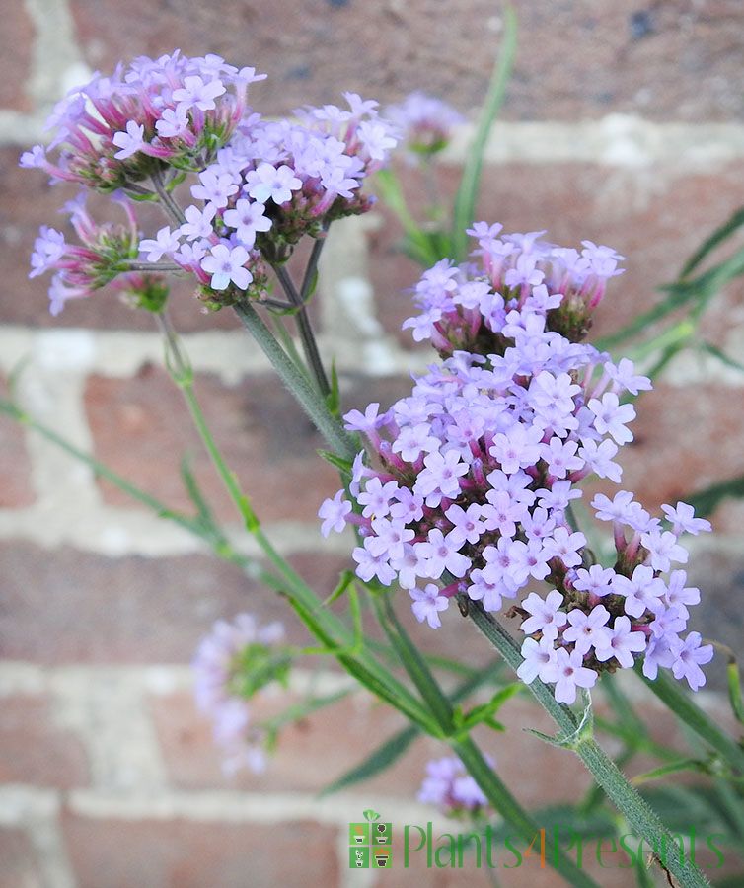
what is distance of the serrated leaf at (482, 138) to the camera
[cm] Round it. The camera is 25cm from the serrated leaf at (482, 138).
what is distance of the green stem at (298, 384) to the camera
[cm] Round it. The camera is 20cm from the green stem at (298, 384).
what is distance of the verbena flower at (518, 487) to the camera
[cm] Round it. The camera is 18cm from the verbena flower at (518, 487).
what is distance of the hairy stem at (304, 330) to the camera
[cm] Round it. The camera is 20cm from the hairy stem at (304, 330).
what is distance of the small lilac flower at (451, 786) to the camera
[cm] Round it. The camera is 27cm from the small lilac flower at (451, 786).
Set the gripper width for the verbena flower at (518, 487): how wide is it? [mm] Around 44mm, I'd say.
